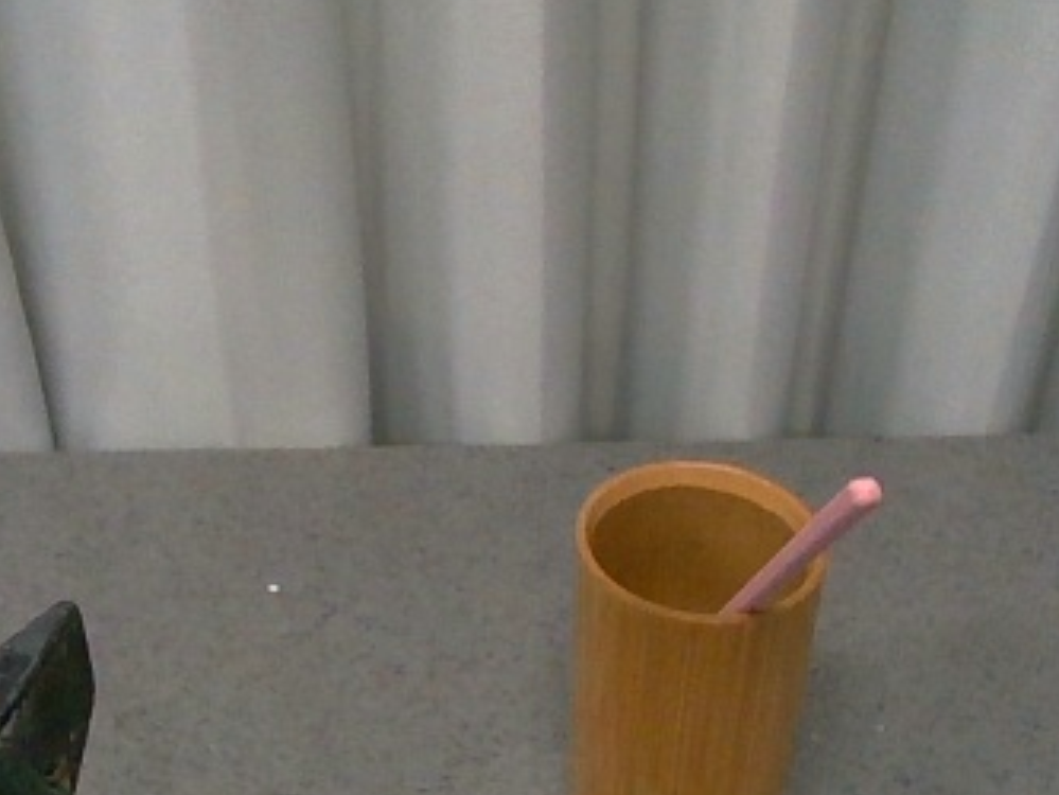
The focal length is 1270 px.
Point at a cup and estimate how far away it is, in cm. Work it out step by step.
Pixel: (685, 685)
Endpoints: (577, 670), (806, 674)
Size in pixels = √((806 − 577)² + (674 − 670)²) = 229 px
Physical size ≈ 7.5 cm
Distance = focal length × physical size ÷ size in pixels = 1270 × 7.5 ÷ 229 = 41.6 cm
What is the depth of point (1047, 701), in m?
0.521
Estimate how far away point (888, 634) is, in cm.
55.7
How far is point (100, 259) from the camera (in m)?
0.638
